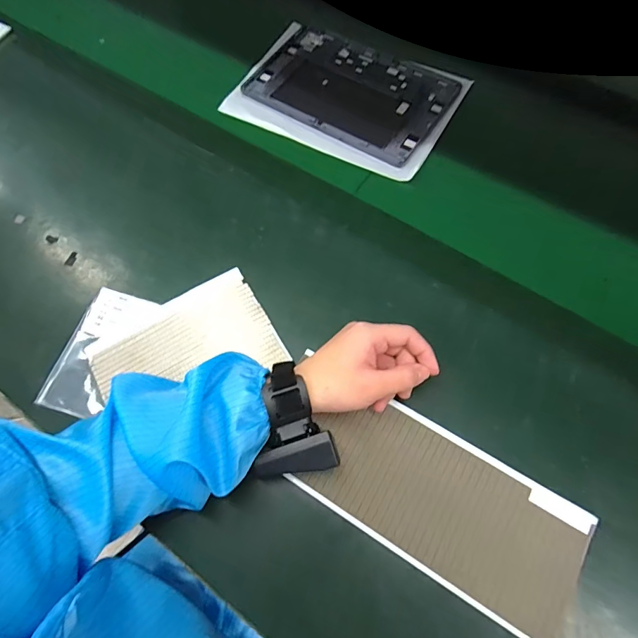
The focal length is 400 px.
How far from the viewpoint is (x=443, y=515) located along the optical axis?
339 millimetres

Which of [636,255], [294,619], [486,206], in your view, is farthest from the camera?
[486,206]

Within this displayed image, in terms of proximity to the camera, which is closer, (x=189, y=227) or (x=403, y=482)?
(x=403, y=482)

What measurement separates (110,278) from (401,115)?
415mm

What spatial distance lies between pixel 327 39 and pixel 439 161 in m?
0.272

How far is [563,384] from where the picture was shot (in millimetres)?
376

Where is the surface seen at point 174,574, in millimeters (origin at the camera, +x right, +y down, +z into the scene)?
(-152, 269, 421)

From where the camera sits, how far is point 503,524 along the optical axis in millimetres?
335

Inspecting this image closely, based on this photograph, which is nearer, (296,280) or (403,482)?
(403,482)

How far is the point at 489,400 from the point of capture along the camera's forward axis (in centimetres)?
37.7

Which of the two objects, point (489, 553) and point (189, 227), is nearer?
point (489, 553)

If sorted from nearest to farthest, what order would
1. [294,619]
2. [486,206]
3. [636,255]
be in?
1. [294,619]
2. [636,255]
3. [486,206]

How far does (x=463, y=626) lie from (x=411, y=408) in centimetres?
16.8

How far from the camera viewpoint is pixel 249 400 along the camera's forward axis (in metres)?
0.311

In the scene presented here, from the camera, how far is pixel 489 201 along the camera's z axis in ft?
1.614

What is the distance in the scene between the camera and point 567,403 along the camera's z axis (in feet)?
1.214

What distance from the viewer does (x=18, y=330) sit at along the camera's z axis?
1.395 ft

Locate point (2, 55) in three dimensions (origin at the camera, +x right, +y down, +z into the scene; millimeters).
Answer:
(-478, -398, 605)

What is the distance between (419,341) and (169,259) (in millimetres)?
290

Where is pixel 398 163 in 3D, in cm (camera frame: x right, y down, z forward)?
(9.8, -19.0, 48.9)

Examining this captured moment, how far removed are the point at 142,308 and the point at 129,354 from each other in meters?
0.052

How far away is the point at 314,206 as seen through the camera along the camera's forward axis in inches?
18.19

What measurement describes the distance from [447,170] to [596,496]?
380mm
